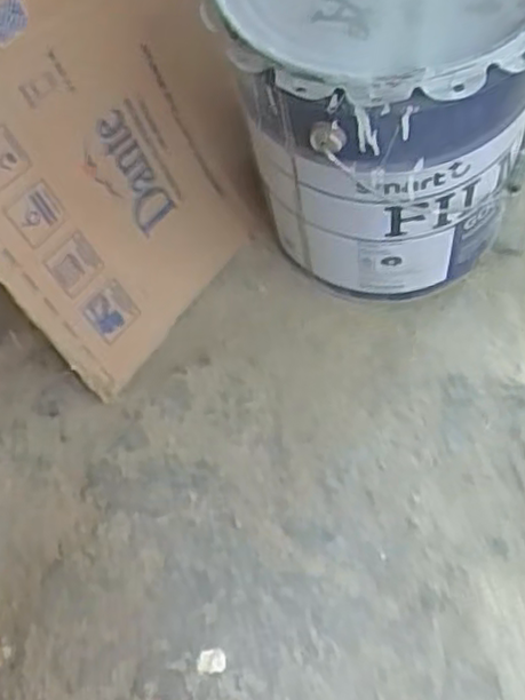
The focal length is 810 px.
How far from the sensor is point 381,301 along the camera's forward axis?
3.005ft

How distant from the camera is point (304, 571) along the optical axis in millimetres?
768

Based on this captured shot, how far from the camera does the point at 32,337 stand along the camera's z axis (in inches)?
35.89

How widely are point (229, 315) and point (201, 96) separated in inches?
10.09

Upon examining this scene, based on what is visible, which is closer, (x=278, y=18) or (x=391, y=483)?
(x=278, y=18)

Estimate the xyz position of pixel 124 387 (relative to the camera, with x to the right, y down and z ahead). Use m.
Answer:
(-0.149, 0.040, 0.869)

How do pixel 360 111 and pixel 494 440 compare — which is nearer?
pixel 360 111

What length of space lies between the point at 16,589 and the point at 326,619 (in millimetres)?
293

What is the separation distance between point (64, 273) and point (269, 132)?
10.58 inches

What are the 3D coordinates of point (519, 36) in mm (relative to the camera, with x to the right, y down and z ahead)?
(196, -239, 607)

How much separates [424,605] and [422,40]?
1.588 ft

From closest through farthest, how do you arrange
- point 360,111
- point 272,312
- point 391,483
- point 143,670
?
1. point 360,111
2. point 143,670
3. point 391,483
4. point 272,312

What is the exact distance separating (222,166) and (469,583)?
0.535m

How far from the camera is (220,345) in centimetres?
89.4

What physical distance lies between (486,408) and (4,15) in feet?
2.019

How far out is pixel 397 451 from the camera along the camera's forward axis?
832 millimetres

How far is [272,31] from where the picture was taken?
64.2cm

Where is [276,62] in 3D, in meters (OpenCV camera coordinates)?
(0.011, -0.227, 0.626)

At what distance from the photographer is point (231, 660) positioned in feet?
2.392

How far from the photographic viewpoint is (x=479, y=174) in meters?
0.756

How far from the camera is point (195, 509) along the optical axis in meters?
0.802

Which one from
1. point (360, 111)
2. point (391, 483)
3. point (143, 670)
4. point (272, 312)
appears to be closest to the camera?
point (360, 111)

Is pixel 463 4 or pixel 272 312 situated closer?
pixel 463 4
